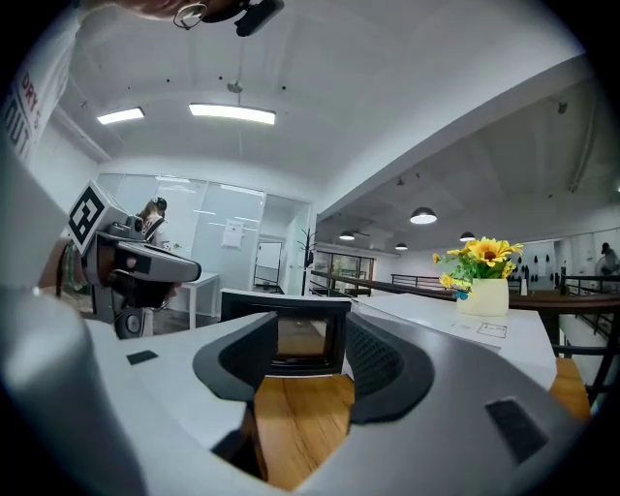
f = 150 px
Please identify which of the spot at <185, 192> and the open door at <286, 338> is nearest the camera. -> open door at <286, 338>
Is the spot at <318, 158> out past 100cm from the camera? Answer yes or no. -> yes
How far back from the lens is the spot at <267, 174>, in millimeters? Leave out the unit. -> 2631
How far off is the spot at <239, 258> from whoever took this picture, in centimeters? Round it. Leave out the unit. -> 238
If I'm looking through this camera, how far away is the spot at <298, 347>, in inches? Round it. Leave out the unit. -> 14
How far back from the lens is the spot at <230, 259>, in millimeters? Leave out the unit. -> 2320
